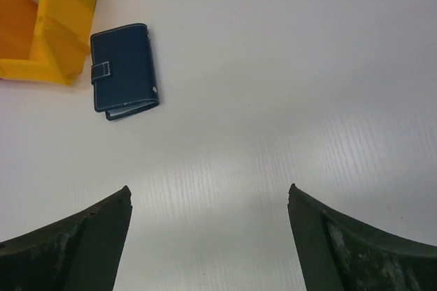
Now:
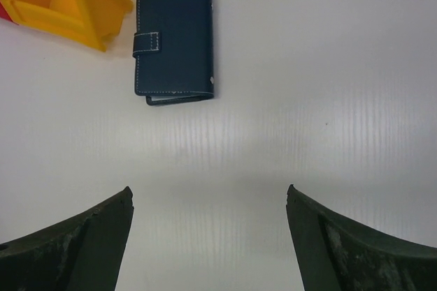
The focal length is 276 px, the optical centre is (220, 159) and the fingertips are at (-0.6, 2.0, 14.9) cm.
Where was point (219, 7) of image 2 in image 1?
[155, 37]
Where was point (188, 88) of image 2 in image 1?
[136, 98]
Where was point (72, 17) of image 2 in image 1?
[40, 61]
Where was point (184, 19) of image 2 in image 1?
[127, 49]
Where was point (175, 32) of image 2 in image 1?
[122, 59]
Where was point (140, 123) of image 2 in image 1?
[104, 137]
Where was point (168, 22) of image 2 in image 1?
[115, 53]
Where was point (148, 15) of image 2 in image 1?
[100, 51]
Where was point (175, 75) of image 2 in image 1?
[125, 90]
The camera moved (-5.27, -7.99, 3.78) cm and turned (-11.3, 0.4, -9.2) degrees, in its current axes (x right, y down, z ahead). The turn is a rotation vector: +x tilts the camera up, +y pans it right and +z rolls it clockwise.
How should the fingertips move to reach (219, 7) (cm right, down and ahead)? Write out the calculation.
Same point in image 1: (155, 37)
Lens distortion: small
With the camera's turn undone = (155, 37) rotated by (11.3, -0.4, 9.2) degrees = (172, -46)
Disparity in y = -46 − 7 = -53 px
Pixels from centre = -46 − 159 = -205 px
Depth = (focal length × move down − pixels from centre × move ahead) / disparity = (276 × (-7.99) − (-205) × 3.78) / (-53) = (-2205.24 − (-774.9)) / (-53) = -1430.34 / (-53) = 27.0 cm
Right of the camera ≈ -0.1 cm
Down from the camera ≈ -15.2 cm
Offset = (right, down, depth) − fingertips = (-0.1, -15.2, 27.0) − (-0.6, 2.0, 14.9) = (0.5, -17.2, 12.1) cm
Would closing now pinch that exact spot? no
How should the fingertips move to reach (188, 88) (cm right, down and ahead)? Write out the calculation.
Same point in image 1: (136, 98)
Lens distortion: small
With the camera's turn undone = (136, 98) rotated by (11.3, -0.4, 9.2) degrees = (144, 23)
Disparity in y = 23 − 88 = -65 px
Pixels from centre = 23 − 159 = -136 px
Depth = (focal length × move down − pixels from centre × move ahead) / disparity = (276 × (-7.99) − (-136) × 3.78) / (-65) = (-2205.24 − (-514.08)) / (-65) = -1691.16 / (-65) = 26.0 cm
Right of the camera = (x − centre x) × depth / focal length = (188 − 220) × 26.0 / 276 = -3.0 cm
Down from the camera = (y − centre y) × depth / focal length = (88 − 159) × 26.0 / 276 = -6.7 cm
Offset = (right, down, depth) − fingertips = (-3.0, -6.7, 26.0) − (-0.6, 2.0, 14.9) = (-2.4, -8.7, 11.1) cm
Would closing now pinch that exact spot? no
